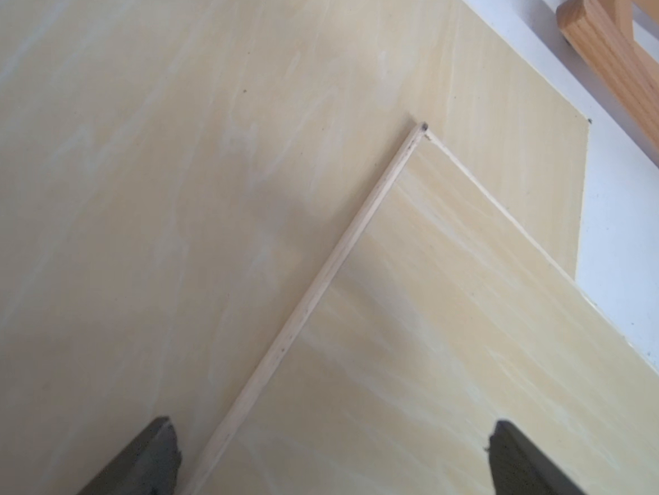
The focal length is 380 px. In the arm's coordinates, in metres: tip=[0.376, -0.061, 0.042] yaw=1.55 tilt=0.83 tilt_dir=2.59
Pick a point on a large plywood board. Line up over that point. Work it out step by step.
Large plywood board: pixel (454, 335)
Spot straight below the gripper: (275, 405)
Gap right in the picture ≈ 0.073 m
Gap up in the picture ≈ 0.016 m
Picture right, in the arm's axes = (cos(yaw), sin(yaw)) = (cos(1.55), sin(1.55)) = (0.021, 1.000)
Picture up, in the arm's axes = (-sin(yaw), cos(yaw)) = (-1.000, 0.021)
Move = gap right × picture right + gap up × picture up = 0.073 × (0.021, 1.000) + 0.016 × (-1.000, 0.021) = (-0.014, 0.073) m
Goal = tip + move = (0.376, -0.061) + (-0.014, 0.073) = (0.362, 0.012) m
Distance to move = √((-0.014)² + 0.073²) = 0.074 m
Lined up before the move (within 0.02 m)? 0.074 ≥ 0.02, so no
